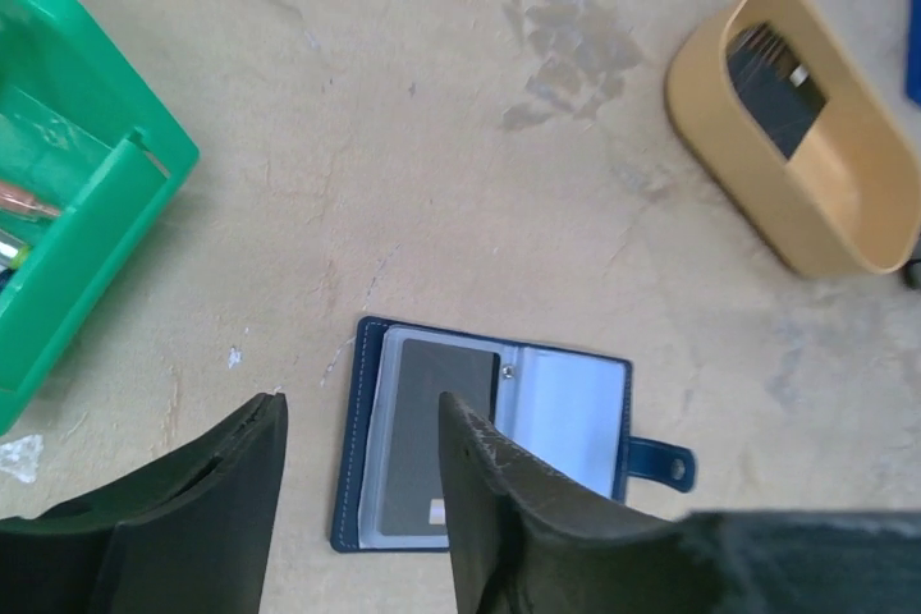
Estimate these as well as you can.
**Turned upside down by a half turn, would the image show the green bin at (70, 131) in its left half?**
no

**Suppose a toy car drives from the green bin at (70, 131) straight to the photo's left side. Does it have to cross the middle of the photo?**
no

